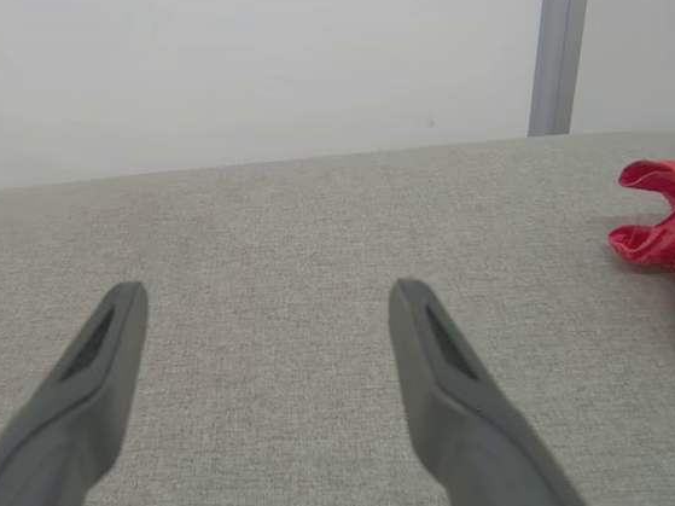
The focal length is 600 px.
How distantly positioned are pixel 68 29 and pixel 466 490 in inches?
23.44

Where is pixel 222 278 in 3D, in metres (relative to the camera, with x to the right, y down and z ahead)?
(-0.061, 0.014, 0.310)

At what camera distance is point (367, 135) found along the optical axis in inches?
25.44

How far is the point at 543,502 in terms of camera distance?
7.0 centimetres

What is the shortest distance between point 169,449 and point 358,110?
0.471 metres

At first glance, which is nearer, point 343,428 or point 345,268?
point 343,428

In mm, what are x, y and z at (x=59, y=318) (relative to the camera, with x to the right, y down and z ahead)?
(-140, 34, 286)

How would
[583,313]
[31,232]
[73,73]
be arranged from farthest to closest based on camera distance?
[73,73], [31,232], [583,313]

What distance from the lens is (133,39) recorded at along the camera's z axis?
21.82 inches

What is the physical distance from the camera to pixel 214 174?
428 millimetres

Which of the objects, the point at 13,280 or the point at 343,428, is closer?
the point at 343,428

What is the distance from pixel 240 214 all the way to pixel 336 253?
76 mm

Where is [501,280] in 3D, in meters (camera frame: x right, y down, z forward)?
(0.079, 0.013, 0.307)

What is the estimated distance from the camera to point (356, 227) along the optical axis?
35.0 cm

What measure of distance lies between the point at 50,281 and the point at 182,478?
0.154 metres

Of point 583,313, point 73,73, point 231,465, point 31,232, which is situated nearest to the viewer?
point 231,465

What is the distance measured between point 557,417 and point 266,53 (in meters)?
0.458

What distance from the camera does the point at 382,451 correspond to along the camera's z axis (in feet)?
0.747

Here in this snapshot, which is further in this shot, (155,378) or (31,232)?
(31,232)

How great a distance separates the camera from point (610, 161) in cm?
42.8

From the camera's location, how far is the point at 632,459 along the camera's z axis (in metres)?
0.226

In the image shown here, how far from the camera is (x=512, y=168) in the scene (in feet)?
1.371

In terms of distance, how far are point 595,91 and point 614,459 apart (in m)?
0.575
